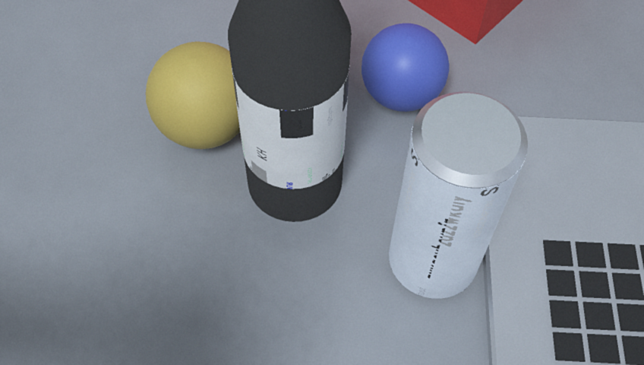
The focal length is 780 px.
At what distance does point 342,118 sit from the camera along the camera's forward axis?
0.419 meters

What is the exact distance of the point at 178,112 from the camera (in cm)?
46.1

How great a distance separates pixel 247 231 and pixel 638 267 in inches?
9.09

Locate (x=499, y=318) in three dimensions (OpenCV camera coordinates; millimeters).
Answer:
(99, 76, 439)

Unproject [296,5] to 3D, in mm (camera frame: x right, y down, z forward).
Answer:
(-11, -77, 341)

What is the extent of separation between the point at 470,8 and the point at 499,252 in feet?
0.582

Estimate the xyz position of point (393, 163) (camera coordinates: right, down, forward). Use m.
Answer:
(0.046, -0.012, 0.506)

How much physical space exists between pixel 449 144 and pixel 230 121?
165 millimetres

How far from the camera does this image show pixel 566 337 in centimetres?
43.3

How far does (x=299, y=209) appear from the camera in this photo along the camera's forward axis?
47.0cm

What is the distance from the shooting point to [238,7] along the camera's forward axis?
0.362 metres

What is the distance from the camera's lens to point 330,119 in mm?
405

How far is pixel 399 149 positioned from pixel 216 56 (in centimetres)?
13.3

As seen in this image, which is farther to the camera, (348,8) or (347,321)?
(348,8)

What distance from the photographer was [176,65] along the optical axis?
0.462 m

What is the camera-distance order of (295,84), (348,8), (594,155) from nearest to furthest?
(295,84)
(594,155)
(348,8)

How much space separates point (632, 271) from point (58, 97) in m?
0.382

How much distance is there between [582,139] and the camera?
0.503 metres

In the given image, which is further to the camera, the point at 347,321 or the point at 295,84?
the point at 347,321

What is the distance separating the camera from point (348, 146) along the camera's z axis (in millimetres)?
512

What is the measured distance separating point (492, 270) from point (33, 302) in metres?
0.266

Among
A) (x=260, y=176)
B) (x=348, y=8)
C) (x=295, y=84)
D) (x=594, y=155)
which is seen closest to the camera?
(x=295, y=84)

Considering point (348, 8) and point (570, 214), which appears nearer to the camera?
point (570, 214)
